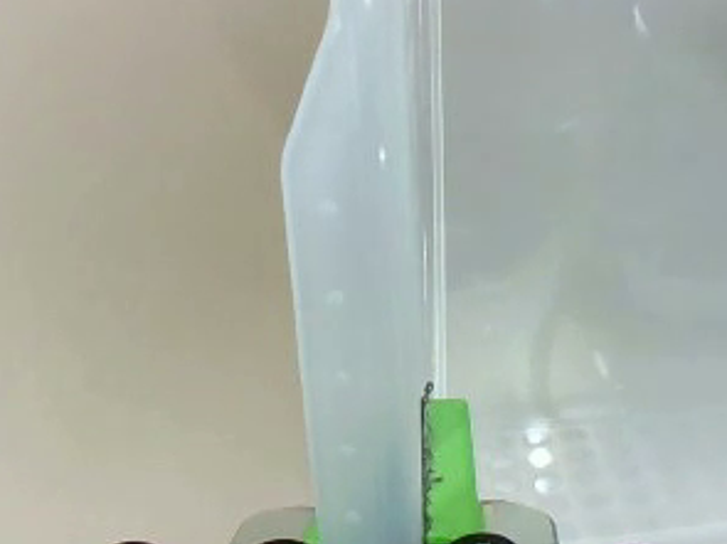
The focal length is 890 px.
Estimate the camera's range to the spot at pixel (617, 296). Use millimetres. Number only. 224
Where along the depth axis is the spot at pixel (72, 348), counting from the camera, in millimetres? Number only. 280
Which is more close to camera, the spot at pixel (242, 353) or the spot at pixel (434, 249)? spot at pixel (434, 249)
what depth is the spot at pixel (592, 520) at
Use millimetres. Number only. 259
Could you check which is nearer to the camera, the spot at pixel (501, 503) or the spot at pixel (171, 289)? spot at pixel (501, 503)
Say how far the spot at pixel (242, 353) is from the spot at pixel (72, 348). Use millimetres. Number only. 60
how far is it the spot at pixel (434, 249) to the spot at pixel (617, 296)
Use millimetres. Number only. 49
